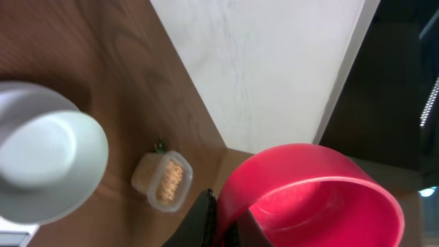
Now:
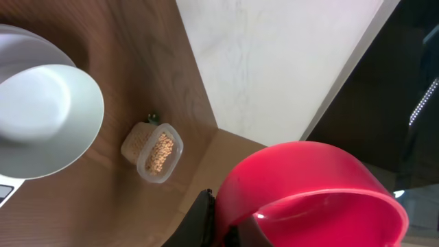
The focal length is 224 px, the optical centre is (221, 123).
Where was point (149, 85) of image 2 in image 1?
[151, 116]
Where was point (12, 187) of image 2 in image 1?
[26, 233]
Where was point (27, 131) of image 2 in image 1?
[37, 177]
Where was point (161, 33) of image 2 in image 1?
[157, 66]
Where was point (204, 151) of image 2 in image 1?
[215, 172]
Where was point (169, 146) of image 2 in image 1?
[179, 173]
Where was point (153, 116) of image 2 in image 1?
[160, 145]
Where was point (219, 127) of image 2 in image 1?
[227, 146]
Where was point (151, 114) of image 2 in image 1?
[157, 143]
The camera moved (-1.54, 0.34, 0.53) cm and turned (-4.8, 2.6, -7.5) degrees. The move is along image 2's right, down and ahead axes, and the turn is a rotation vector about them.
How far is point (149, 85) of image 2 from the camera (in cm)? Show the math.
Match in image 1: (151, 116)
Lens distortion: small
Without the rotation = (151, 116) rotated by (4.8, -2.6, 7.5) degrees = (142, 87)
Disparity in x = 142 - 149 = -7 px, too small to triangulate
Depth ≈ 47.9 cm
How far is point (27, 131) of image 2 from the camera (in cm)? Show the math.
Match in image 1: (37, 177)
Lens distortion: small
Without the rotation = (37, 177) rotated by (4.8, -2.6, 7.5) degrees = (17, 134)
Disparity in x = 17 - 27 = -10 px
Pixels from centre = 17 - 221 = -204 px
Depth = (focal length × move right - pixels from centre × move ahead) / disparity = (224 × (-1.54) - (-204) × 0.53) / (-10) = (-344.96 - (-108.12)) / (-10) = -236.84 / (-10) = 23.7 cm
